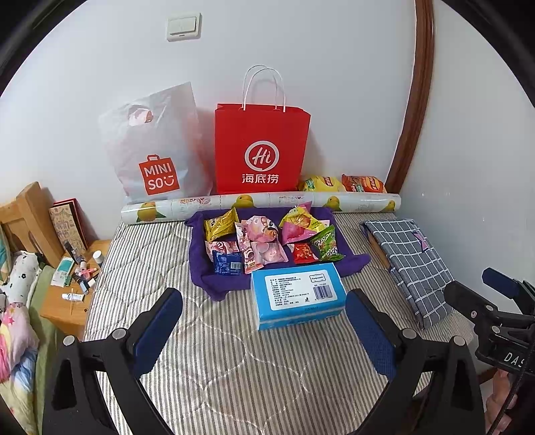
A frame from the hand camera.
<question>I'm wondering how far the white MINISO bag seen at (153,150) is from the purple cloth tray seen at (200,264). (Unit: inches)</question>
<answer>10.8 inches</answer>
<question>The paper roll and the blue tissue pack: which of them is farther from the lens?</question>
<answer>the paper roll</answer>
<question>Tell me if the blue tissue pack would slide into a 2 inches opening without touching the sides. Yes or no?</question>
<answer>no</answer>
